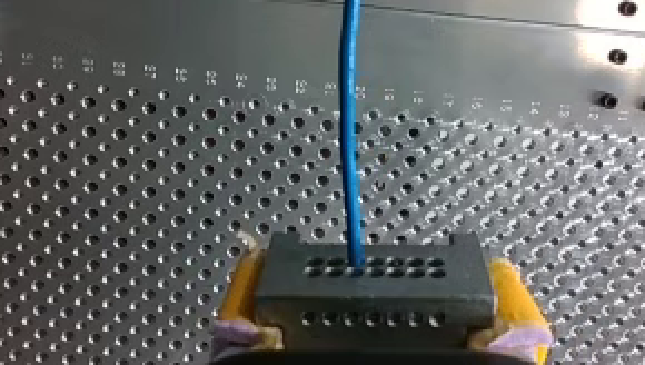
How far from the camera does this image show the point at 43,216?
1.603 feet

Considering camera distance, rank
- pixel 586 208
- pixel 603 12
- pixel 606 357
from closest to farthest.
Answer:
pixel 603 12
pixel 586 208
pixel 606 357

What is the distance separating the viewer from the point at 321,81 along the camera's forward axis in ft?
1.468

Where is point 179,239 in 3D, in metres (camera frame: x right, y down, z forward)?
(-0.102, 0.041, 0.489)

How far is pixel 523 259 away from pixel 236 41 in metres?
0.254

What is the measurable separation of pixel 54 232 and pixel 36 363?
11.1 cm

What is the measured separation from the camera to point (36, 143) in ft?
1.548

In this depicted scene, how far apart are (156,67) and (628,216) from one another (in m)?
0.342

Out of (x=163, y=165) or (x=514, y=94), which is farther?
(x=163, y=165)

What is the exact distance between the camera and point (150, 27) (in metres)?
0.443

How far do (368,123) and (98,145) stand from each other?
185mm

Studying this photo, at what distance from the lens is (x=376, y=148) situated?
460 mm

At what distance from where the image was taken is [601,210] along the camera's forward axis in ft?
1.527

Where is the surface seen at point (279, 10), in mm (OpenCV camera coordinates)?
(-28, -111, 434)

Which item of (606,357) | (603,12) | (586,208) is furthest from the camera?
(606,357)

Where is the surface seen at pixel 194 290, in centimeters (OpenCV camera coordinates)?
(-9.4, 7.9, 50.1)

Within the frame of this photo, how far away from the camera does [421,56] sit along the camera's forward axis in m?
0.438

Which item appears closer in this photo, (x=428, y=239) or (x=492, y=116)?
(x=492, y=116)

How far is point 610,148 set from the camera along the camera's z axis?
1.478 ft

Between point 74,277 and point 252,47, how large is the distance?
21.5cm

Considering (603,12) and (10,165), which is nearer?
(603,12)

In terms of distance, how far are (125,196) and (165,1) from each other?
0.455 ft

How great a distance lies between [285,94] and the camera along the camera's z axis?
1.481ft
